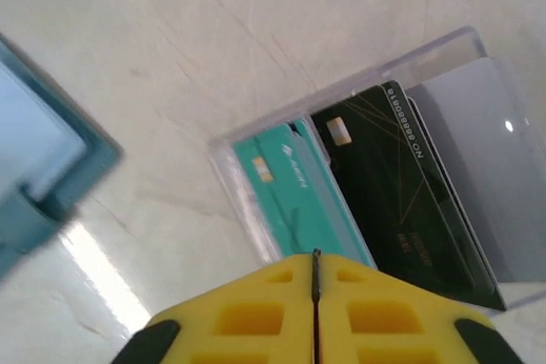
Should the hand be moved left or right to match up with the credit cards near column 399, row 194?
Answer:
right
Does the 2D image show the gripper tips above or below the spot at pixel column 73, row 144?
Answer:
below
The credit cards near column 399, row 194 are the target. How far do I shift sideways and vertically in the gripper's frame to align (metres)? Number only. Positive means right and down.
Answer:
[0.032, 0.022]
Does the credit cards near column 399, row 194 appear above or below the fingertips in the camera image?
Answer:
above
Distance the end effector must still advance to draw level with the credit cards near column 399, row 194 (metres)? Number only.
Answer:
0.062
